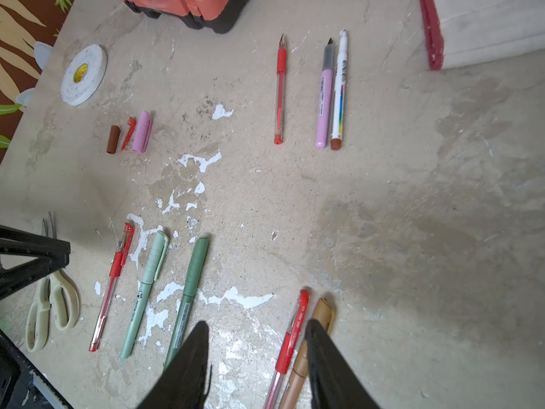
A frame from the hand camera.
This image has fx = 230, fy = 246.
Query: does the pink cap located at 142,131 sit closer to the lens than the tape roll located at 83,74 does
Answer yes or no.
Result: Yes.
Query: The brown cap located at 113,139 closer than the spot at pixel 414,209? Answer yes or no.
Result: No.
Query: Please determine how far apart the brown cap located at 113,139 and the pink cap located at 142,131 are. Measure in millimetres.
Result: Roughly 68 millimetres.
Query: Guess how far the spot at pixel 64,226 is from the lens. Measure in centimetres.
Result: Roughly 34.4 centimetres.
